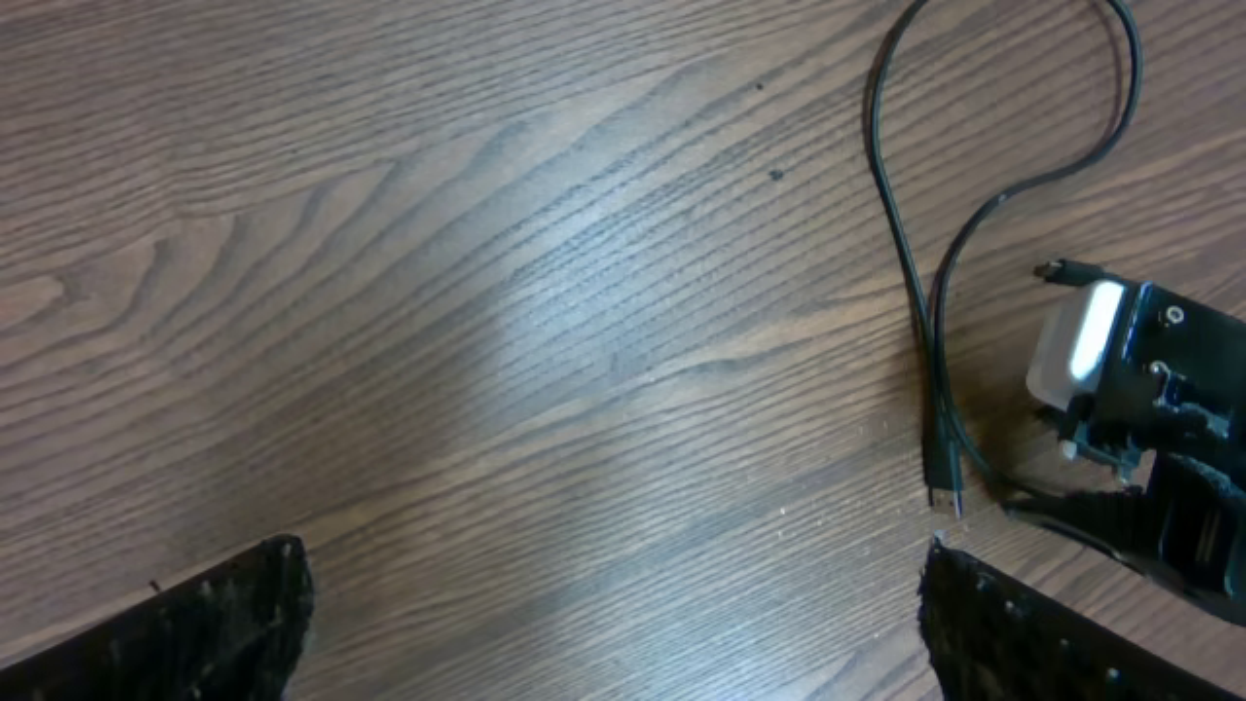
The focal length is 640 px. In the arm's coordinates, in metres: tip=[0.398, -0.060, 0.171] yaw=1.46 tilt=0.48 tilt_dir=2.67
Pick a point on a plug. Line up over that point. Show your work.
Plug: at (947, 493)
Where the gripper would land: (548, 428)
Gap right in the image ≈ 0.194 m
Gap up in the image ≈ -0.035 m
Image right, in the arm's axes = (cos(yaw), sin(yaw)) = (cos(1.46), sin(1.46)) = (0.111, 0.994)
Image up, in the arm's axes = (-sin(yaw), cos(yaw)) = (-0.994, 0.111)
Move = gap right · image right + gap up · image up = 0.194 · (0.111, 0.994) + (-0.035) · (-0.994, 0.111) = (0.056, 0.189) m
Goal = tip + move = (0.398, -0.060) + (0.056, 0.189) = (0.454, 0.129) m
Length of the move = √(0.056² + 0.189²) = 0.197 m
Lined up before moving (within 0.02 m)? 0.197 ≥ 0.02, so no
